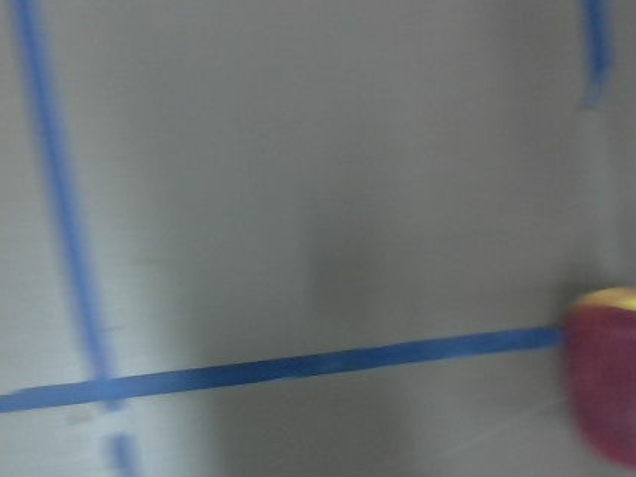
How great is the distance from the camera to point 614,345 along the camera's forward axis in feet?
0.915

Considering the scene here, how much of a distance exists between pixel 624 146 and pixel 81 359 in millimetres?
252

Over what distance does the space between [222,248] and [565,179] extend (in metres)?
0.150

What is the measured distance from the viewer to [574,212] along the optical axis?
0.998ft

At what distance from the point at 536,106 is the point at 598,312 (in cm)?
9.0

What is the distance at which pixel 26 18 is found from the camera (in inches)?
11.16

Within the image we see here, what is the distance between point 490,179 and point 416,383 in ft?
0.310

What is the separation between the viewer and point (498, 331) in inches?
11.99

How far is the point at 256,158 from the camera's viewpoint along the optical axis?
0.293 m

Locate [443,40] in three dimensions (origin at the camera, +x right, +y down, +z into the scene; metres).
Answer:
(0.052, -0.082, 0.296)

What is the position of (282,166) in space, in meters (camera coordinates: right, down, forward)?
(-0.015, -0.030, 0.294)

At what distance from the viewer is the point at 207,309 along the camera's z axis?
29.5 cm

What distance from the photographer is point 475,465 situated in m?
0.307

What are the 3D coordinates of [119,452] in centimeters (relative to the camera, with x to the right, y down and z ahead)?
(-8.7, 9.4, 29.6)

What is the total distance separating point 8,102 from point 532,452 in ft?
0.892

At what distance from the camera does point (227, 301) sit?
0.295 metres

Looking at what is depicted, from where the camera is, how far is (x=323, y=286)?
0.978ft

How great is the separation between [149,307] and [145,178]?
0.055 meters
